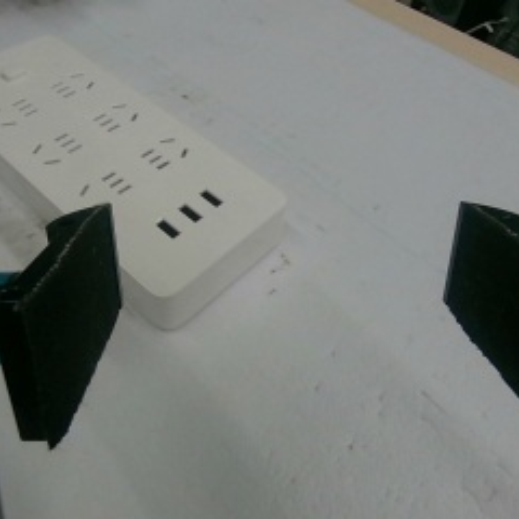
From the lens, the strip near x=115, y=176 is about 23.8 centimeters away.
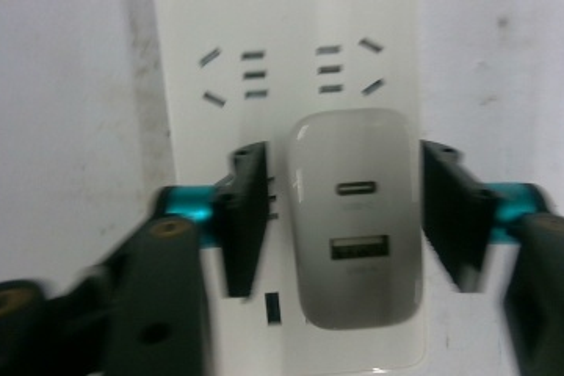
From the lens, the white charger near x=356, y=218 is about 9.4 centimeters away.
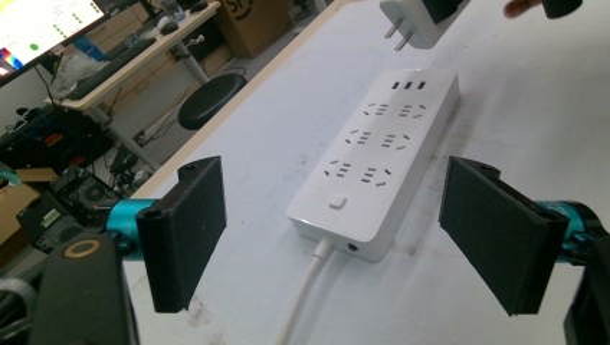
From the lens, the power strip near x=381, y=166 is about 26.6 centimeters away.
